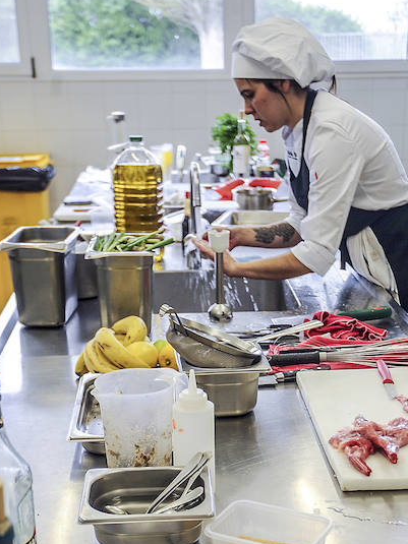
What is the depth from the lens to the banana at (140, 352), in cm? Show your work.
Edges: (128, 352), (158, 353)
Actual size parallel to the image plane: about 6.3 cm
Size in pixels = sqrt((158 - 128)^2 + (353 - 352)^2) = 30 px
Focal length: about 850 px
Distance from the camera = focal length * actual size / size in pixels = 850 * 6.3 / 30 = 178.5 cm
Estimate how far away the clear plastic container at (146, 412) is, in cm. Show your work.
Edges: (139, 368), (139, 467)
Actual size parallel to the image plane: about 16.7 cm
Size in pixels = 467 - 368 = 99 px
Distance from the camera = focal length * actual size / size in pixels = 850 * 16.7 / 99 = 143.4 cm
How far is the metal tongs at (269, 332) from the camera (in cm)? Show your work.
Edges: (239, 339), (323, 324)
Actual size parallel to the image plane: about 22.3 cm
Size in pixels = sqrt((323 - 239)^2 + (339 - 324)^2) = 85 px
Distance from the camera = focal length * actual size / size in pixels = 850 * 22.3 / 85 = 223.0 cm
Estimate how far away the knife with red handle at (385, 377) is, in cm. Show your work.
Edges: (379, 359), (393, 400)
Actual size parallel to the image plane: about 9.8 cm
Size in pixels = sqrt((393 - 379)^2 + (400 - 359)^2) = 43 px
Distance from the camera = focal length * actual size / size in pixels = 850 * 9.8 / 43 = 193.7 cm
